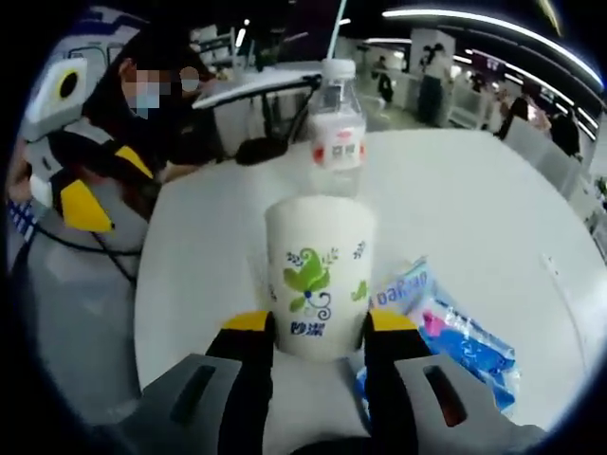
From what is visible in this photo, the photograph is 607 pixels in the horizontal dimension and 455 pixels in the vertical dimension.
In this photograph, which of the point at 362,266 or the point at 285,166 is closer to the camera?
the point at 362,266

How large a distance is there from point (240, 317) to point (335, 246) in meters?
0.061

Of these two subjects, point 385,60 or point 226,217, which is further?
point 385,60

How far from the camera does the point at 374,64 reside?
298.9cm

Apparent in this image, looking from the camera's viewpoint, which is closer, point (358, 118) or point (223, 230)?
point (358, 118)

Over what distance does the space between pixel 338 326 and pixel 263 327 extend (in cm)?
3.6

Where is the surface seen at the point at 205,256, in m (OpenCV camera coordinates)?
(-0.128, 0.041, 0.209)

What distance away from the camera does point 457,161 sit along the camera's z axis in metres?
0.353

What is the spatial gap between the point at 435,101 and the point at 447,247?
3.255 meters

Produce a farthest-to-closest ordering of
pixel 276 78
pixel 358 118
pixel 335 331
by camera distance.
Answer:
1. pixel 276 78
2. pixel 358 118
3. pixel 335 331

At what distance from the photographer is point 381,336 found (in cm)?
7.5

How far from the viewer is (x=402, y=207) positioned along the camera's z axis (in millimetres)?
256

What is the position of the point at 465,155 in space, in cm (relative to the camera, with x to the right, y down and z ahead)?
(37.6, -16.5, 38.0)

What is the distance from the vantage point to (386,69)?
2.875 metres

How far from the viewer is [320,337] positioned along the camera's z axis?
0.084 m

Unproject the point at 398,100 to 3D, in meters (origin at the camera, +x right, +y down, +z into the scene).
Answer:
(1.563, -2.243, 3.008)

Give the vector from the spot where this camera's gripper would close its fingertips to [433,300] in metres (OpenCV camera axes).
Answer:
(0.095, 0.015, 0.019)

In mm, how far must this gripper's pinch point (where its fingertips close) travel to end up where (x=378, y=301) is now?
49

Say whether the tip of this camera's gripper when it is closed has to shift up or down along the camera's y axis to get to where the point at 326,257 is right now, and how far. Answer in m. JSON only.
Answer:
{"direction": "up", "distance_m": 0.039}

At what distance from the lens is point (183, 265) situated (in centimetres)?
19.9

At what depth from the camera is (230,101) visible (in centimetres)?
26.7

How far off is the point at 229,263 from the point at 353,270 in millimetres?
157

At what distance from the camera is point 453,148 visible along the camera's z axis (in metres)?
0.403

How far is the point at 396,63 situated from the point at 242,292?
4.208m

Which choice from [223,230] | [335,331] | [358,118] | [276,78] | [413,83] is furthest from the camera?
[413,83]

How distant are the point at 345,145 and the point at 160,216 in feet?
0.986

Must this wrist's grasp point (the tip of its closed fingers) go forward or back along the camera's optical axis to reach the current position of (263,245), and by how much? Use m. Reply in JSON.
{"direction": "forward", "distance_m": 0.092}
